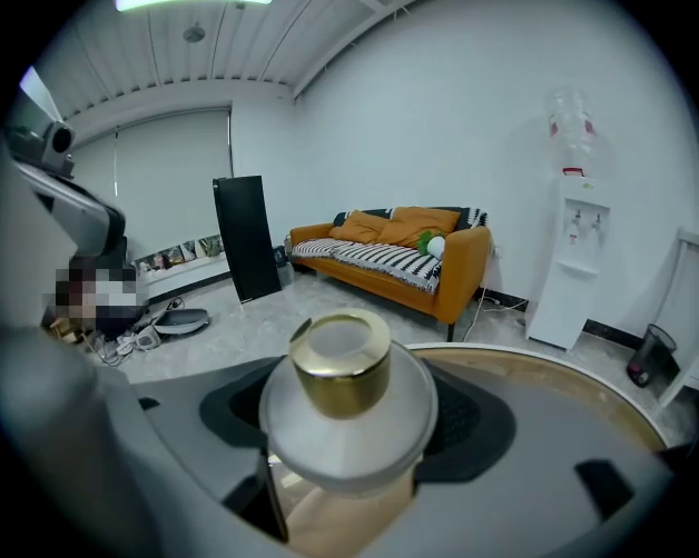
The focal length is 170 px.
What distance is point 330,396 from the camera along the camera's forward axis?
2.82 inches

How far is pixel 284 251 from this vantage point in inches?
98.26

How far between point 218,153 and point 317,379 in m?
3.248

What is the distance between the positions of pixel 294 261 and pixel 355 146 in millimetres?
1551

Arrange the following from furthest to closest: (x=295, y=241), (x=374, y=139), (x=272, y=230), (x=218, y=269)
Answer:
(x=272, y=230), (x=218, y=269), (x=295, y=241), (x=374, y=139)

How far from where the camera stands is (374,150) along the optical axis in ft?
4.769

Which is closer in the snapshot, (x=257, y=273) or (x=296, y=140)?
(x=257, y=273)

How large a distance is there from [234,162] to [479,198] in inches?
114.86

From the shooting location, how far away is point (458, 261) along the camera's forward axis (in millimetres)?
594

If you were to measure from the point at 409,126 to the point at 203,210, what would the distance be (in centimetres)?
279.5

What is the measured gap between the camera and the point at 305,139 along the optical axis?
2.233 metres

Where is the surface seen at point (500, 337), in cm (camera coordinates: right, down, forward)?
(87.4, 34.1, 75.2)

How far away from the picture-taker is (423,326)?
0.956 metres

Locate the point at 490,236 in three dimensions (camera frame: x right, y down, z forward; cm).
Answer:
(98.0, -29.8, 95.1)

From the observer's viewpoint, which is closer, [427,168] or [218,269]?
[427,168]

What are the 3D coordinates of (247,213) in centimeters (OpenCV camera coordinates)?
(-88.0, -56.2, 127.3)

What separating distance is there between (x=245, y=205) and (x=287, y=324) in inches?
41.74

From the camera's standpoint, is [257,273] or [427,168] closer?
[427,168]

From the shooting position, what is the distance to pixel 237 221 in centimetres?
124.0

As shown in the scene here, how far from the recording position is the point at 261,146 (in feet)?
6.485

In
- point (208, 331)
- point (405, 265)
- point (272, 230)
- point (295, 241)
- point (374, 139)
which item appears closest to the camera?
point (405, 265)

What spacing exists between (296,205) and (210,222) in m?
1.364

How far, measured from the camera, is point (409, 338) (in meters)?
0.878
